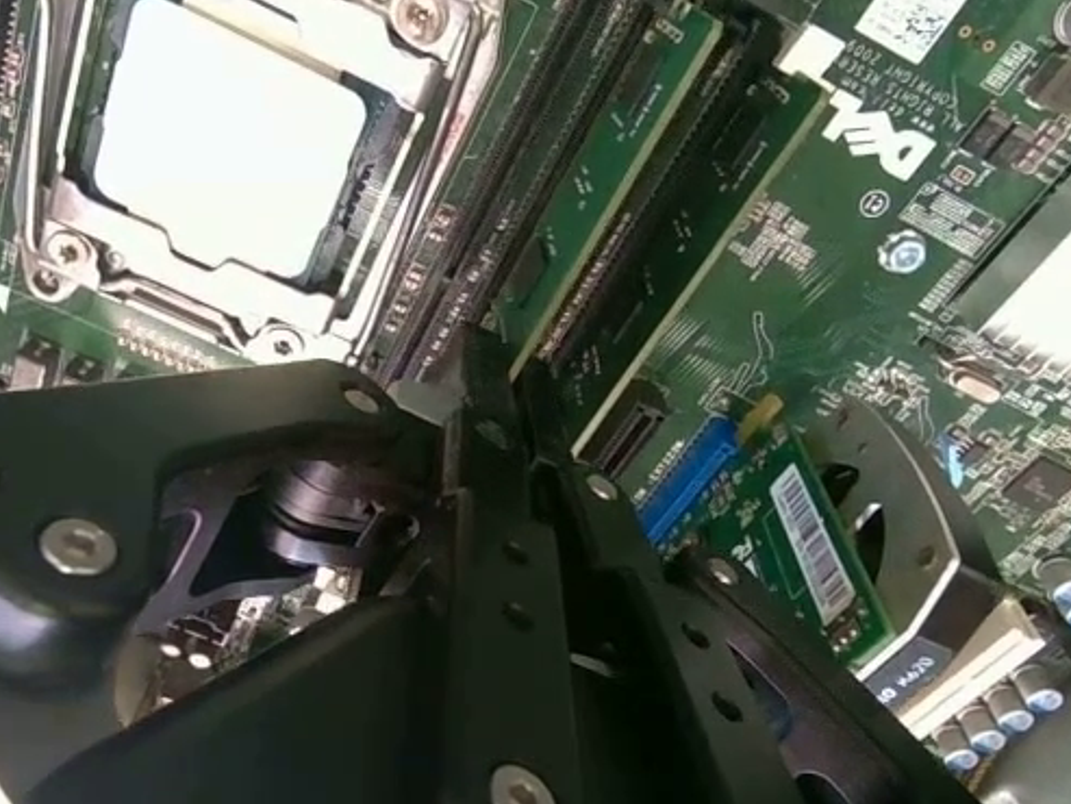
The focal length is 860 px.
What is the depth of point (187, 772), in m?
0.064
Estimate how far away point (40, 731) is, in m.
0.069
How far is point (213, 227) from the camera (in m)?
0.164
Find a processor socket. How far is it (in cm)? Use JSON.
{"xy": [263, 83], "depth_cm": 14.8}
